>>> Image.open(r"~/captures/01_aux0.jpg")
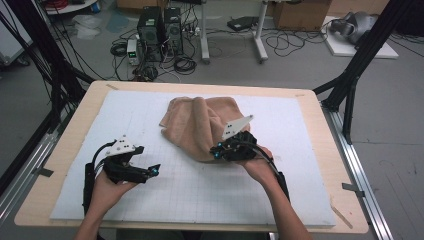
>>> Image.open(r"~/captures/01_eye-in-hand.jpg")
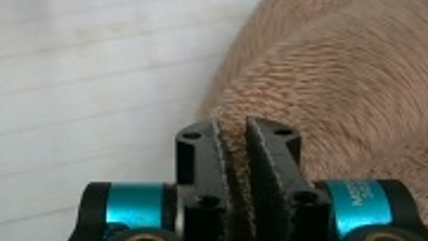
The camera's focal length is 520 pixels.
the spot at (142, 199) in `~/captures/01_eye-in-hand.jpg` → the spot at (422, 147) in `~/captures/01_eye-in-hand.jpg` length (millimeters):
128
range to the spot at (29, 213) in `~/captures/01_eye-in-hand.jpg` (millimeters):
188
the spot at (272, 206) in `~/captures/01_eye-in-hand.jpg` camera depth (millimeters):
90
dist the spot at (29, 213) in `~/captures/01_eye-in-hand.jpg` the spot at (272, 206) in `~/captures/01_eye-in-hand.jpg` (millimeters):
128
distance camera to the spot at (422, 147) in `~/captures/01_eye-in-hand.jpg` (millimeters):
182
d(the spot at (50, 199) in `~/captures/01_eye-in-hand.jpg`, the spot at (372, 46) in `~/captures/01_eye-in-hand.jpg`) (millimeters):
128
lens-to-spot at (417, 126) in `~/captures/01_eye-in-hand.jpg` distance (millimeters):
177
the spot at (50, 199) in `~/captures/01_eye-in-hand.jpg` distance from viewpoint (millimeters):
192
